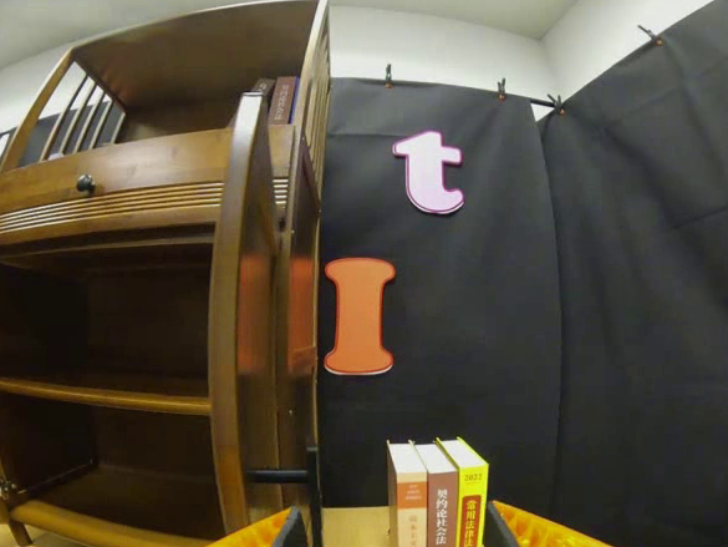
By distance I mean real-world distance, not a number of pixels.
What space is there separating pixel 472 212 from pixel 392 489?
0.870 metres

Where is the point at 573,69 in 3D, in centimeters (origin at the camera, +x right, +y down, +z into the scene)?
(91.1, -110.0, 140.8)

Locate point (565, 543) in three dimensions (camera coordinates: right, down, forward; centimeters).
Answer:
(6.3, 9.4, 8.5)

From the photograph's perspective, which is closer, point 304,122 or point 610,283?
point 304,122

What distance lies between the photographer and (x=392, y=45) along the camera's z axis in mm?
1471

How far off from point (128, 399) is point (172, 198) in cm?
29.9

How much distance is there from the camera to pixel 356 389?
3.225 feet

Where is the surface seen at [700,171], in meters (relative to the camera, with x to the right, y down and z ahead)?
(0.727, -0.293, 0.619)

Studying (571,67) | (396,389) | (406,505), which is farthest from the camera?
(571,67)

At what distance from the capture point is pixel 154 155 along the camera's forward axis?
0.494 meters

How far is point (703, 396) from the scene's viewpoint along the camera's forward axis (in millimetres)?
548

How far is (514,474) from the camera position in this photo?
0.924 m

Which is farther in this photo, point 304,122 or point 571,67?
point 571,67

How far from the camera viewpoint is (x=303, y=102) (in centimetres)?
54.0

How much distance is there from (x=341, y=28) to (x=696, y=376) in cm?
193.2

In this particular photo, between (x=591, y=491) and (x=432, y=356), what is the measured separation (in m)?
0.621

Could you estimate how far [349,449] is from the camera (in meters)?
0.944

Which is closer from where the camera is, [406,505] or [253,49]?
[406,505]

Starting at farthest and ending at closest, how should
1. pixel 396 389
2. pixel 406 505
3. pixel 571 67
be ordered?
1. pixel 571 67
2. pixel 396 389
3. pixel 406 505

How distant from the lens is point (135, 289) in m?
0.860

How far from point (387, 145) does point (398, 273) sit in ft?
1.490

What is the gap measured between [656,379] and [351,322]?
77.3cm

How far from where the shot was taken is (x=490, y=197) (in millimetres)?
1131
